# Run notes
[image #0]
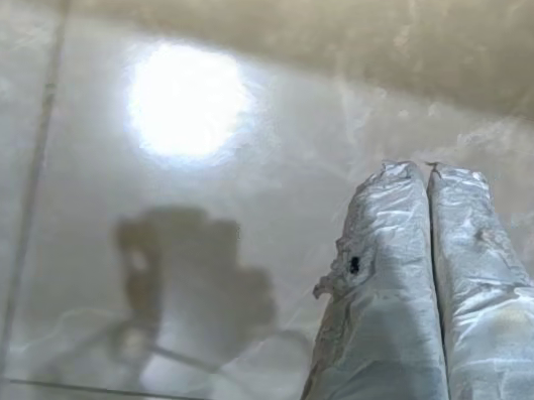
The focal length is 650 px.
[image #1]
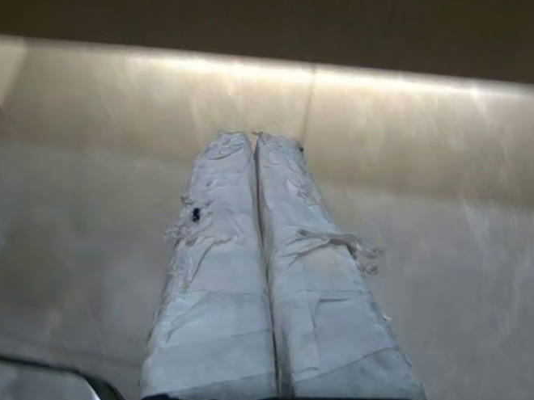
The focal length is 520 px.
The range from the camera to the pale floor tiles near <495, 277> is 0.781 metres.
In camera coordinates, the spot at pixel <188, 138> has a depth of 0.904 metres.
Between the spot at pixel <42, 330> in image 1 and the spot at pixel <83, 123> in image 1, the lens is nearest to the spot at pixel <42, 330> in image 1.
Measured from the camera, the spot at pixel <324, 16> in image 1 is 0.605 metres away.
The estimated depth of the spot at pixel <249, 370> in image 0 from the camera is 0.652 metres.
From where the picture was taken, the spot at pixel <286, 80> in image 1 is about 0.939 metres away.
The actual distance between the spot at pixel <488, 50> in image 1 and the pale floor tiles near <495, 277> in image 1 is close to 0.331 metres.
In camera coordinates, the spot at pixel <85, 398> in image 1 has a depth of 0.517 metres.
